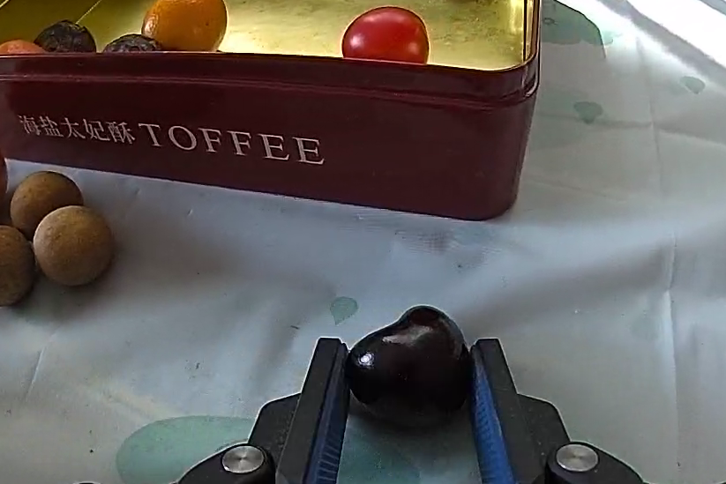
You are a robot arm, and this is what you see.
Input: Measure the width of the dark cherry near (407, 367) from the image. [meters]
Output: About 0.026m
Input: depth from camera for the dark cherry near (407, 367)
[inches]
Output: About 4.4in
